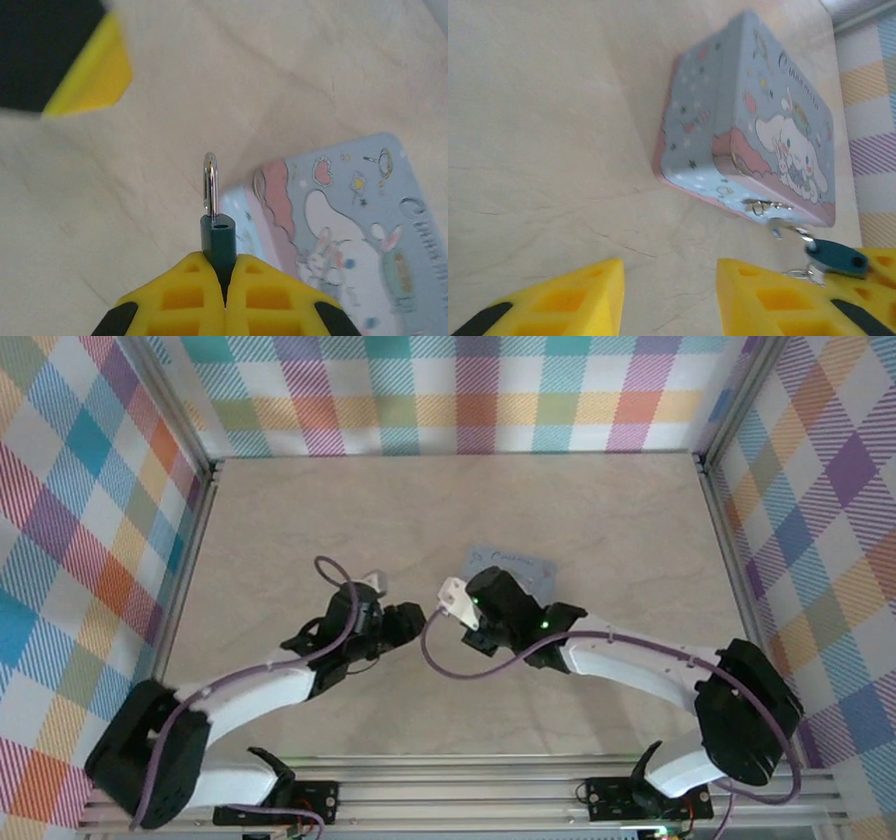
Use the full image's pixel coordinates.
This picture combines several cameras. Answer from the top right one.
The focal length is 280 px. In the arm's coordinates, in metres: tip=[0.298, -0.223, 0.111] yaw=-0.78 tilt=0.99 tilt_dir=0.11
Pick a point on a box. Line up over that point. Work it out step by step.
Box: pixel (748, 119)
Going straight down, the gripper lands at: (558, 260)
Error right in the image ≈ 0.084 m
Error up in the image ≈ 0.086 m
Image right, in the arm's axes = (cos(yaw), sin(yaw)) = (cos(-0.78), sin(-0.78)) = (0.711, -0.703)
Image up, in the arm's axes = (-sin(yaw), cos(yaw)) = (0.703, 0.711)
Move = error right × image right + error up × image up = 0.084 × (0.711, -0.703) + 0.086 × (0.703, 0.711) = (0.120, 0.002) m
Target = tip + move = (0.298, -0.223) + (0.120, 0.002) = (0.418, -0.221) m
Length of the move = √(0.120² + 0.002²) = 0.120 m
Already lined up (within 0.02 m)? 0.120 ≥ 0.02, so no
